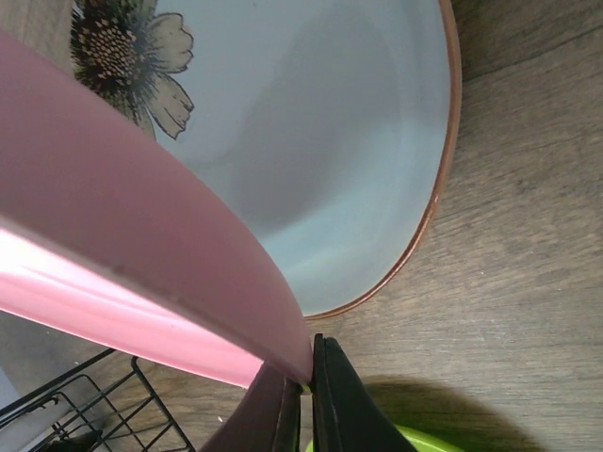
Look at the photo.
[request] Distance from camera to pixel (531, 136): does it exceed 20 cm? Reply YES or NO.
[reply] NO
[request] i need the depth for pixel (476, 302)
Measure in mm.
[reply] The camera is 148 mm from pixel (476, 302).
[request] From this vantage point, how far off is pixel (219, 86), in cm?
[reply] About 16.4 cm.
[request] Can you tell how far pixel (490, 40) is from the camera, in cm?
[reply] Depth: 11.4 cm.
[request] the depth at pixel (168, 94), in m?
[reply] Close to 0.180 m.
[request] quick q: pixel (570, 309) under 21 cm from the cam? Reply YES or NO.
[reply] YES
